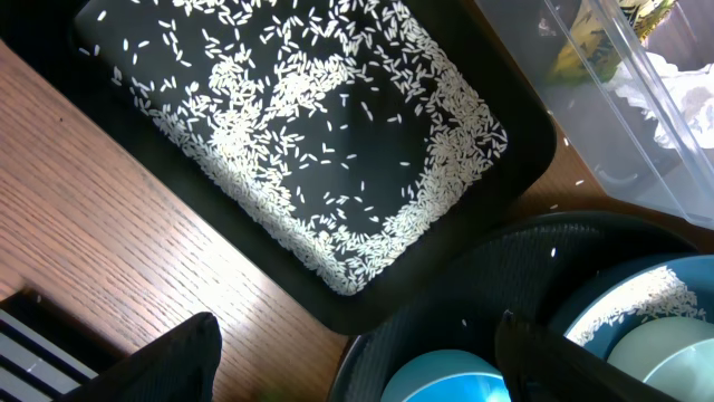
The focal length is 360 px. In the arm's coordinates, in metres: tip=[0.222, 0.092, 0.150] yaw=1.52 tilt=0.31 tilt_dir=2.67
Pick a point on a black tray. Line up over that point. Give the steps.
Black tray: at (36, 20)
Going straight down, the gripper lands at: (330, 210)
Offset right in the image: about -0.160 m
Offset up in the image: about 0.110 m
Image right, in the arm's axes = (cos(yaw), sin(yaw)) = (cos(1.52), sin(1.52)) = (0.051, 0.999)
Image up, in the arm's axes = (-sin(yaw), cos(yaw)) = (-0.999, 0.051)
Move = offset right * image right + offset up * image up = -0.160 * (0.051, 0.999) + 0.110 * (-0.999, 0.051) = (-0.118, -0.154) m
Target = tip + move = (0.222, 0.092) + (-0.118, -0.154) = (0.104, -0.062) m
Length of the move = sqrt((-0.118)^2 + (-0.154)^2) = 0.194 m
Lined up before moving (within 0.02 m)? 0.194 >= 0.02, so no
